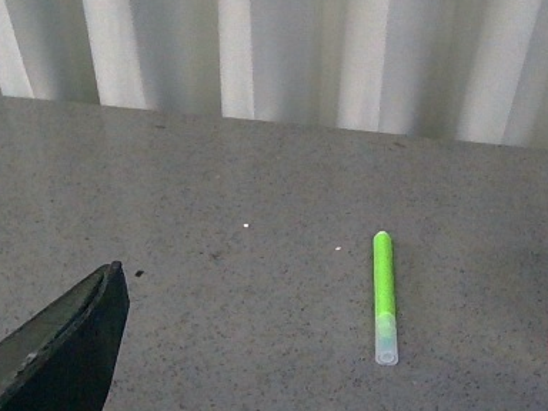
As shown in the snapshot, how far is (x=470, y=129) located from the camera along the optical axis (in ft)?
2.17

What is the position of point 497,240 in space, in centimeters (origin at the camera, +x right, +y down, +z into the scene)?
(20.3, 3.2, 51.0)

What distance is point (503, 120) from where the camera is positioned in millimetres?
639

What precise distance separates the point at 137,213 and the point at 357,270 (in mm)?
211

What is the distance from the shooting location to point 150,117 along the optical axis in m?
0.70

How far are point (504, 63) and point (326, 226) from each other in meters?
0.27

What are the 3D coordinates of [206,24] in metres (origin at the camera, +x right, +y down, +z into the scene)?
(-0.081, -0.215, 0.669)

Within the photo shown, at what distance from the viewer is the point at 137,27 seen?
0.65 metres

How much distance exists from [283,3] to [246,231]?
269mm

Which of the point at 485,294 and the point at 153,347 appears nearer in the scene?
the point at 153,347

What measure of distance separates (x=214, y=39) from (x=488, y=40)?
313 mm

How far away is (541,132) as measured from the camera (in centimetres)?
66.6

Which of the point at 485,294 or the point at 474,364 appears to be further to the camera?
the point at 485,294

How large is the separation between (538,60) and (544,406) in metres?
0.38

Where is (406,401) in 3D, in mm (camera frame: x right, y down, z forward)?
(86, 127, 374)

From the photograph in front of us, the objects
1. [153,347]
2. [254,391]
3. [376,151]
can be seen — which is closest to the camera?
[254,391]

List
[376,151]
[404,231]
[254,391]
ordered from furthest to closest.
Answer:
1. [376,151]
2. [404,231]
3. [254,391]

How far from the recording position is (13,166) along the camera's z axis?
1.974 ft

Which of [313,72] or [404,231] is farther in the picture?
[313,72]

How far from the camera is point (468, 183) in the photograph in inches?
23.22

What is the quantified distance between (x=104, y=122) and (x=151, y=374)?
38.7cm

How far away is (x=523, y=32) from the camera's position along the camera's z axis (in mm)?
570

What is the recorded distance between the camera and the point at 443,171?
60.8cm
